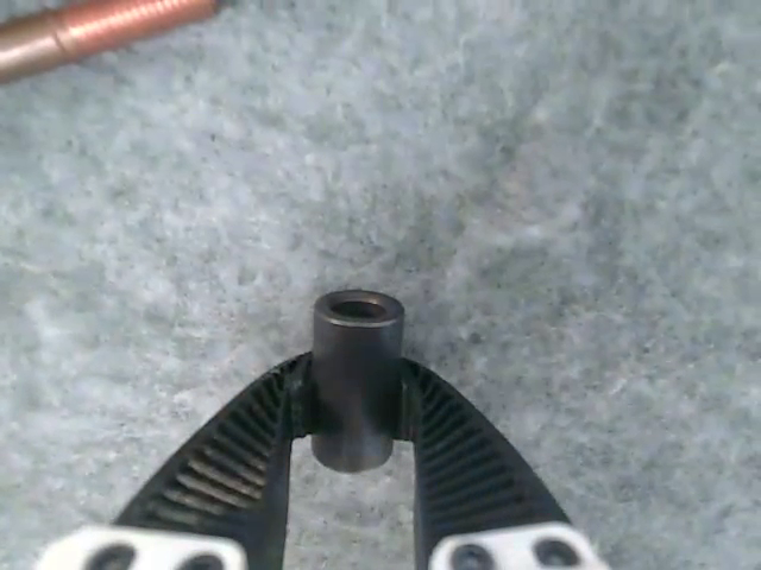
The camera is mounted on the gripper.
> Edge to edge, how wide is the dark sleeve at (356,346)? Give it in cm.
1.8 centimeters or so.
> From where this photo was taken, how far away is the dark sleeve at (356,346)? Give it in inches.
Approximately 4.2 inches.
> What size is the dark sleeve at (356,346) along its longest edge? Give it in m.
Around 0.040 meters long.
